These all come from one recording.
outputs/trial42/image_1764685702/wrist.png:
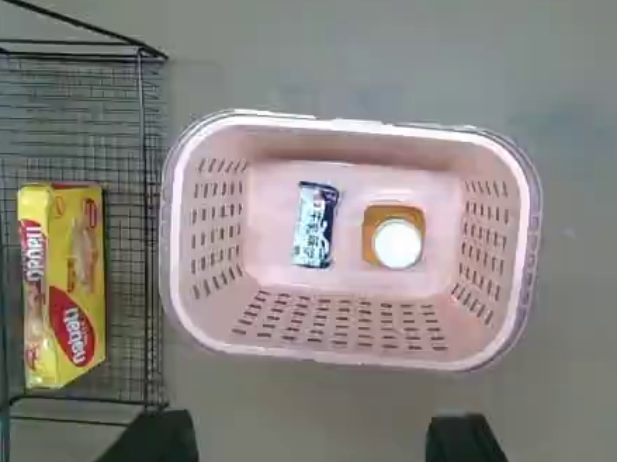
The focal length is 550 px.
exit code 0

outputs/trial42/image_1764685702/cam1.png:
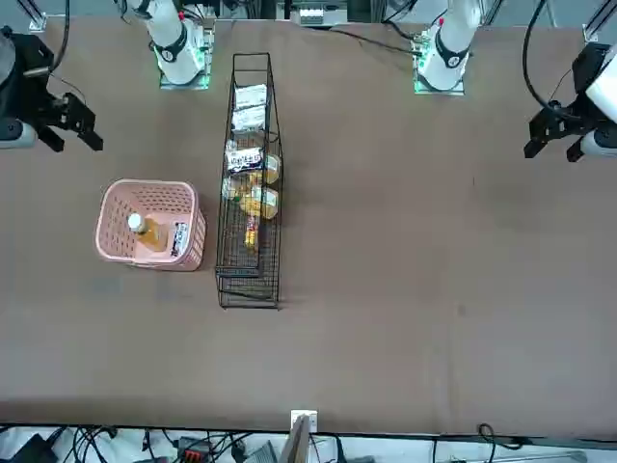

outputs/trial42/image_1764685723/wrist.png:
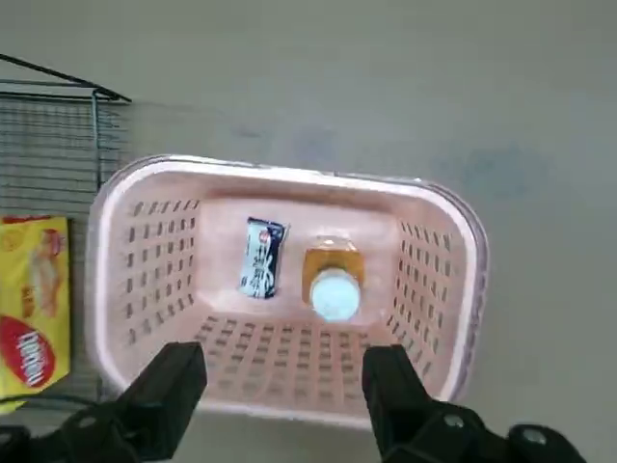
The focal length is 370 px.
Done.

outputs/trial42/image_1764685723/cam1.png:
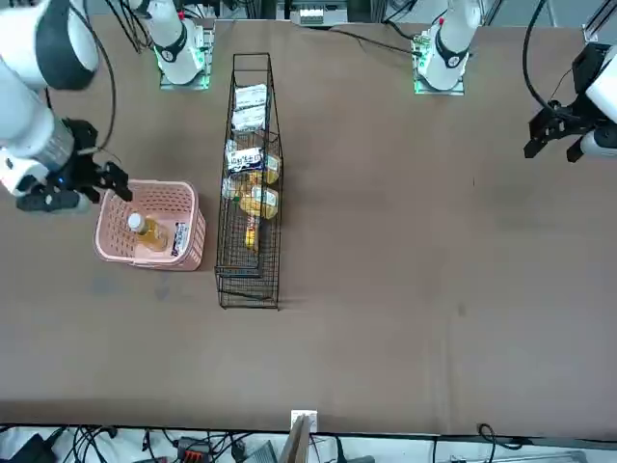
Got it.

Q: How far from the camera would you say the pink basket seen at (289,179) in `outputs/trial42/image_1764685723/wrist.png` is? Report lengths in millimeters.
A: Relative to the camera, the pink basket seen at (289,179) in `outputs/trial42/image_1764685723/wrist.png` sits at a depth of 275 millimeters.
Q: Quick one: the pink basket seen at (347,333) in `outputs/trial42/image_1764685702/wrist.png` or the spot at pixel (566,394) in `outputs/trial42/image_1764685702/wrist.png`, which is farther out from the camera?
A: Between the spot at pixel (566,394) in `outputs/trial42/image_1764685702/wrist.png` and the pink basket seen at (347,333) in `outputs/trial42/image_1764685702/wrist.png`, the object deeper in the scene is the spot at pixel (566,394) in `outputs/trial42/image_1764685702/wrist.png`.
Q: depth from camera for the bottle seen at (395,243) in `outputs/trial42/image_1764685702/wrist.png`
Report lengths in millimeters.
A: The camera is separated from the bottle seen at (395,243) in `outputs/trial42/image_1764685702/wrist.png` by 431 millimeters.
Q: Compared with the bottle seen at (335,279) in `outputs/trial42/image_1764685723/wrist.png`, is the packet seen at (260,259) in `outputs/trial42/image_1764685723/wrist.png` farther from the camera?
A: Yes.
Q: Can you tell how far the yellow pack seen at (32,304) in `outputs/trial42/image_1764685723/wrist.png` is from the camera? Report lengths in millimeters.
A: Looking through the camera, the yellow pack seen at (32,304) in `outputs/trial42/image_1764685723/wrist.png` is about 405 millimeters away.
